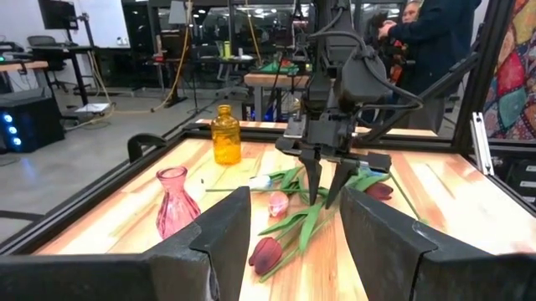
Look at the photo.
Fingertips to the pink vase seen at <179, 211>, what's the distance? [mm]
275 millimeters

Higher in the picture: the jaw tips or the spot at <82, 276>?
The jaw tips

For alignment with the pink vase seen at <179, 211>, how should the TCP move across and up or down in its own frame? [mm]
Left 128 millimeters; down 134 millimeters

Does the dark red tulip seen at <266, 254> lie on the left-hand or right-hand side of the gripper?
Left

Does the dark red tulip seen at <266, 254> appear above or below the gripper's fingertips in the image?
Below

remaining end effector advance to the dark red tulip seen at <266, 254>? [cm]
17.1 centimeters

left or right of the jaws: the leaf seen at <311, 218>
Right

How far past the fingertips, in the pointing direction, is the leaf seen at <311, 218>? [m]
0.247 meters

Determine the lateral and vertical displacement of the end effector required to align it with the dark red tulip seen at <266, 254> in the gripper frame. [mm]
Left 16 millimeters; down 173 millimeters

